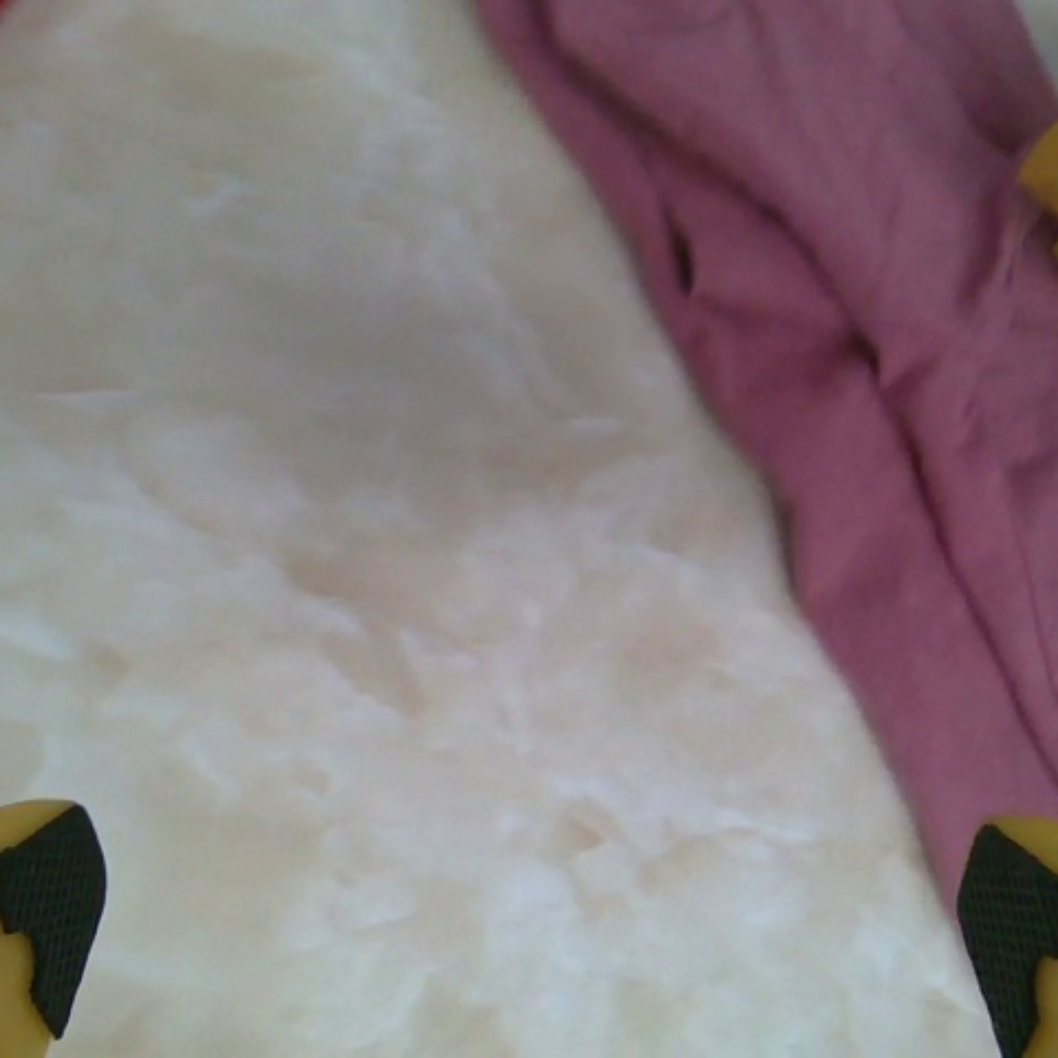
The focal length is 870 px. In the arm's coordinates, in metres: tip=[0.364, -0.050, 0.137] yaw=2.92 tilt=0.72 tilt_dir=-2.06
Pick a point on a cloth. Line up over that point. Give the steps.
Cloth: pixel (1010, 497)
Going straight down, the gripper lands at: (412, 791)
Error right in the picture ≈ 0.164 m
Error up in the picture ≈ 0.081 m
Picture right, in the arm's axes = (cos(yaw), sin(yaw)) = (cos(2.92), sin(2.92)) = (-0.976, 0.220)
Picture up, in the arm's axes = (-sin(yaw), cos(yaw)) = (-0.220, -0.976)
Move = error right × picture right + error up × picture up = 0.164 × (-0.976, 0.220) + 0.081 × (-0.220, -0.976) = (-0.178, -0.043) m
Target = tip + move = (0.364, -0.050) + (-0.178, -0.043) = (0.186, -0.093) m
Length of the move = √((-0.178)² + (-0.043)²) = 0.183 m
Lined up already (within 0.02 m)? 0.183 ≥ 0.02, so no
